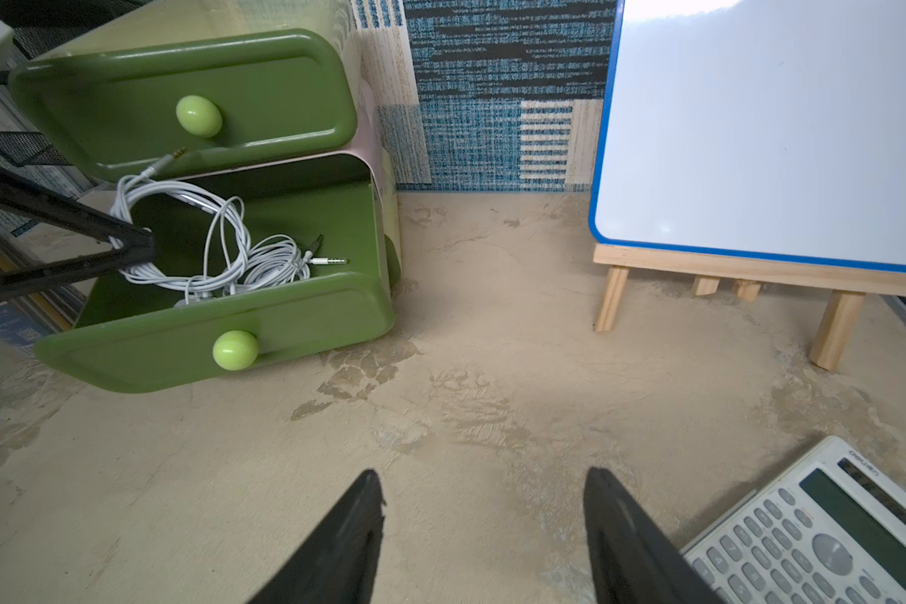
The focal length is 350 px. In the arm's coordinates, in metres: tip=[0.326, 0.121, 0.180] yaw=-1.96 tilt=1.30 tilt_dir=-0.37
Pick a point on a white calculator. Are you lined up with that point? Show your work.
White calculator: pixel (829, 536)
Where the gripper would land, going straight down: below the picture
Error right in the picture ≈ 0.198 m
Error up in the picture ≈ 0.028 m
Picture right, in the arm's axes = (cos(yaw), sin(yaw)) = (cos(-1.96), sin(-1.96)) = (-0.379, -0.925)
Picture up, in the arm's axes = (-sin(yaw), cos(yaw)) = (0.925, -0.379)
Move = error right × picture right + error up × picture up = 0.198 × (-0.379, -0.925) + 0.028 × (0.925, -0.379) = (-0.049, -0.194) m
Target = tip + move = (0.326, 0.121) + (-0.049, -0.194) = (0.277, -0.073) m
Length of the move = √((-0.049)² + (-0.194)²) = 0.200 m
Lined up (within 0.02 m)? 0.200 ≥ 0.02, so no
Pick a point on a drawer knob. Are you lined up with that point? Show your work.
Drawer knob: pixel (199, 115)
Where the gripper would land, going straight down: below the picture
Error right in the picture ≈ -0.194 m
Error up in the picture ≈ 0.210 m
Picture right, in the arm's axes = (cos(yaw), sin(yaw)) = (cos(-1.96), sin(-1.96)) = (-0.379, -0.925)
Picture up, in the arm's axes = (-sin(yaw), cos(yaw)) = (0.925, -0.379)
Move = error right × picture right + error up × picture up = -0.194 × (-0.379, -0.925) + 0.210 × (0.925, -0.379) = (0.268, 0.100) m
Target = tip + move = (0.326, 0.121) + (0.268, 0.100) = (0.594, 0.221) m
Length of the move = √(0.268² + 0.100²) = 0.286 m
Lined up (within 0.02 m)? 0.286 ≥ 0.02, so no
